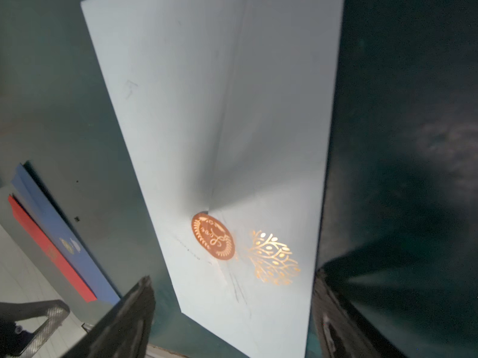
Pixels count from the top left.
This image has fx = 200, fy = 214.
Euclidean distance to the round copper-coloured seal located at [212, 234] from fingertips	1.2 inches
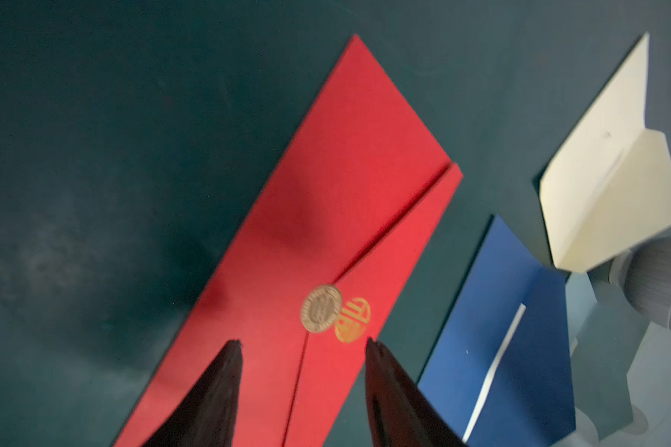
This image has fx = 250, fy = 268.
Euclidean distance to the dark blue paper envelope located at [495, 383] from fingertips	9.7 inches
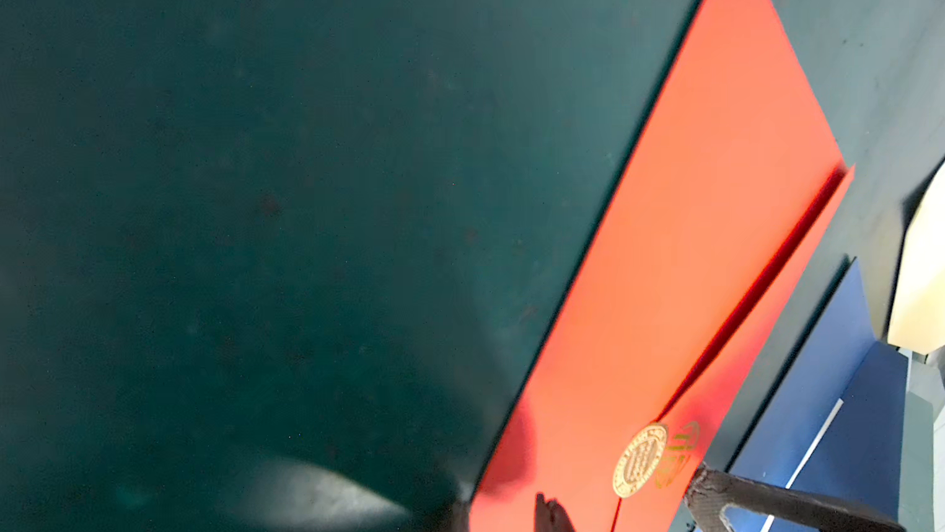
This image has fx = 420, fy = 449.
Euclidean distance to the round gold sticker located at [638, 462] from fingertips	2.2 inches
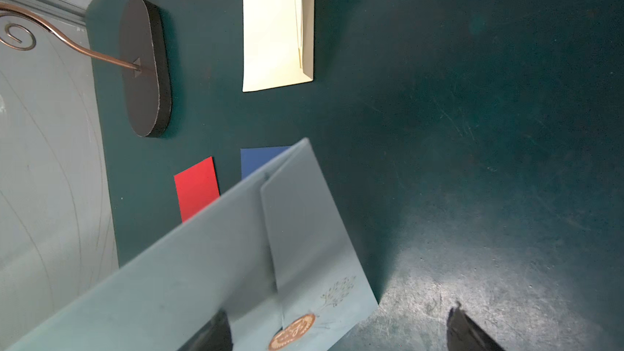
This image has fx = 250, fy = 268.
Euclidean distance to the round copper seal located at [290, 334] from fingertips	2.9 inches
